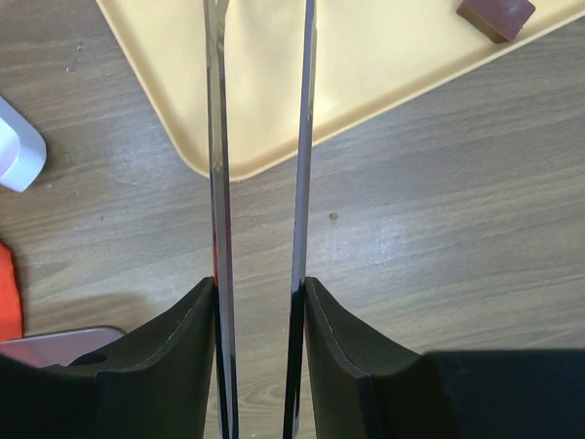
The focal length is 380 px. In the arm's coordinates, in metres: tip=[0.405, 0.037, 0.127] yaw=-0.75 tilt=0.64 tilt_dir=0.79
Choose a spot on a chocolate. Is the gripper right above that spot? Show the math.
Chocolate: pixel (499, 19)
Spot straight below the gripper: (262, 227)
Error right in the image ≈ 0.134 m
Error up in the image ≈ 0.120 m
Image right, in the arm's axes = (cos(yaw), sin(yaw)) = (cos(-0.75), sin(-0.75)) = (0.732, -0.682)
Image up, in the arm's axes = (-sin(yaw), cos(yaw)) = (0.682, 0.732)
Move = error right × image right + error up × image up = 0.134 × (0.732, -0.682) + 0.120 × (0.682, 0.732) = (0.180, -0.004) m
New position = tip + move = (0.405, 0.037) + (0.180, -0.004) = (0.585, 0.033) m
Distance to move = √(0.180² + (-0.004)²) = 0.180 m
Lined up (within 0.02 m)? 0.180 ≥ 0.02, so no
